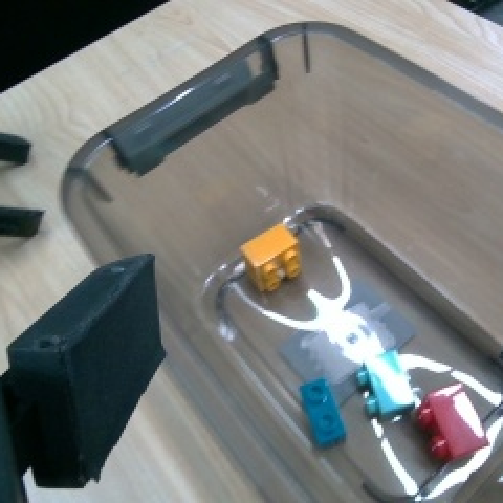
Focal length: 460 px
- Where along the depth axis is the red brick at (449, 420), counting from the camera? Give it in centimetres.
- Maybe 22.0 cm.
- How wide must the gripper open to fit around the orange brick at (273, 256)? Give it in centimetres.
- About 3.5 cm.
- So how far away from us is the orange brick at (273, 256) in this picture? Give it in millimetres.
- 274 mm, roughly.
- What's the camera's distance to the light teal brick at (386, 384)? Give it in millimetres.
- The camera is 245 mm from the light teal brick at (386, 384).
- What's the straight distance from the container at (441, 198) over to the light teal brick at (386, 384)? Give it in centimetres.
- Close to 10.4 cm.
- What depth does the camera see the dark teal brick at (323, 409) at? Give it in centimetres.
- Around 23.8 cm.
